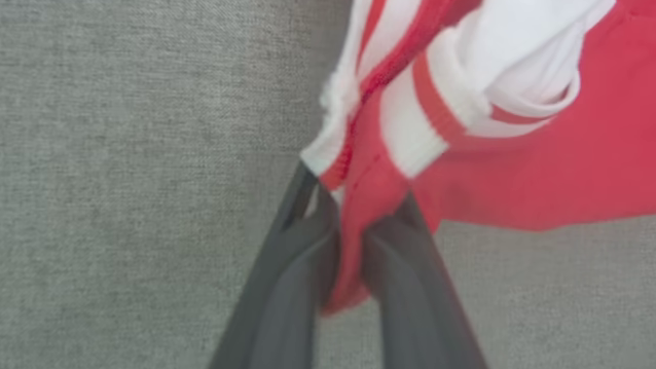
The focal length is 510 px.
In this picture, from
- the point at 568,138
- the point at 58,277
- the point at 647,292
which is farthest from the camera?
the point at 647,292

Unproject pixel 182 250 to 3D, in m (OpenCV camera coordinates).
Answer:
(-0.046, 0.020, 0.170)

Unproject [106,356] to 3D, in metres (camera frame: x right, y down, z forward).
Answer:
(-0.066, 0.051, 0.166)

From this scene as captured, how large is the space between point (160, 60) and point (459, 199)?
0.116m

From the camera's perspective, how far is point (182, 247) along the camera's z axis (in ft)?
0.558

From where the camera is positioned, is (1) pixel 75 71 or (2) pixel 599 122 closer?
(1) pixel 75 71

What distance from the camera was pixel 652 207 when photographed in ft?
0.692

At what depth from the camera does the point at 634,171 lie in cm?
20.1

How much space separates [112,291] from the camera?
6.54 inches

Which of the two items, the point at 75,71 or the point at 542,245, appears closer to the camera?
the point at 75,71

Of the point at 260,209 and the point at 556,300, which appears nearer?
the point at 260,209

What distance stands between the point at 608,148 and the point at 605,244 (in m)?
0.043

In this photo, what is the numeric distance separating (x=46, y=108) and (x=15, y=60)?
1.8 cm

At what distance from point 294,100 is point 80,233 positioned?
7.8cm

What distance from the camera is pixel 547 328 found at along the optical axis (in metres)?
0.205

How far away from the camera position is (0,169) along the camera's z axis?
0.158m

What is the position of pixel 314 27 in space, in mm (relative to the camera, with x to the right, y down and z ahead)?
(-5, -57, 178)

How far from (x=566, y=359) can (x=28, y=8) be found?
23.4 cm

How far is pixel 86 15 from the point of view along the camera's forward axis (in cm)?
16.4

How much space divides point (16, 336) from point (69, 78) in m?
0.078

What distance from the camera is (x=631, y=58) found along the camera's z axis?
19.6 centimetres

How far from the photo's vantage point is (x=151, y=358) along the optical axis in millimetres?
169

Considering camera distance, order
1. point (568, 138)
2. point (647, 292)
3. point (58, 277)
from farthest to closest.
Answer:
1. point (647, 292)
2. point (568, 138)
3. point (58, 277)
